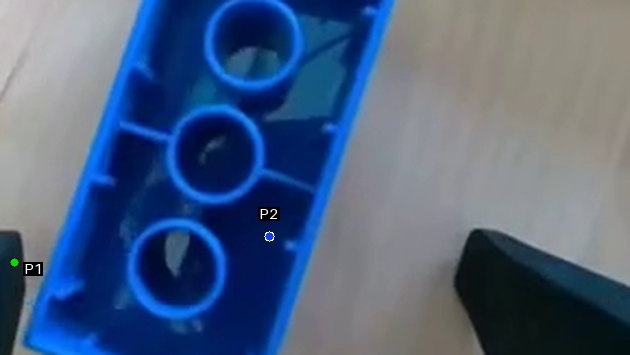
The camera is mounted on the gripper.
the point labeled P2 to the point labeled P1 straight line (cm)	3.6
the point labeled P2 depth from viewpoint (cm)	10.3
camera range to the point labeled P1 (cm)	9.0
